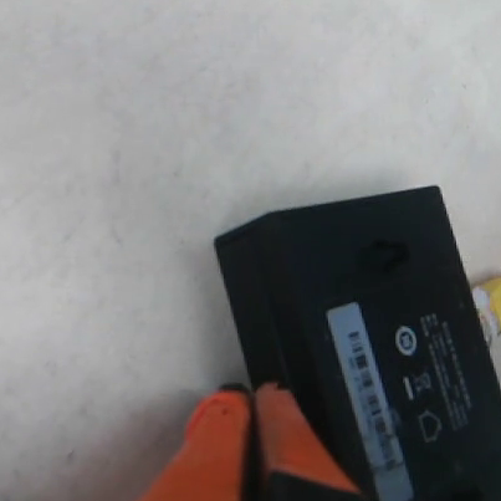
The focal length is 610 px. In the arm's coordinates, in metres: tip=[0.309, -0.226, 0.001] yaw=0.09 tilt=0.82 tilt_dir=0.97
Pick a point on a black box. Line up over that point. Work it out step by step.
Black box: pixel (354, 312)
Going straight down, the gripper lands at: (258, 428)
Error right in the image ≈ 0.009 m
Error up in the image ≈ 0.020 m
Image right, in the arm's axes = (cos(yaw), sin(yaw)) = (cos(0.09), sin(0.09)) = (0.996, 0.090)
Image up, in the arm's axes = (-sin(yaw), cos(yaw)) = (-0.090, 0.996)
Move = error right × image right + error up × image up = 0.009 × (0.996, 0.090) + 0.020 × (-0.090, 0.996) = (0.007, 0.021) m
Goal = tip + move = (0.309, -0.226) + (0.007, 0.021) = (0.316, -0.205) m
Distance to move = √(0.007² + 0.021²) = 0.022 m
Lined up before the move (within 0.02 m)? 0.022 ≥ 0.02, so no
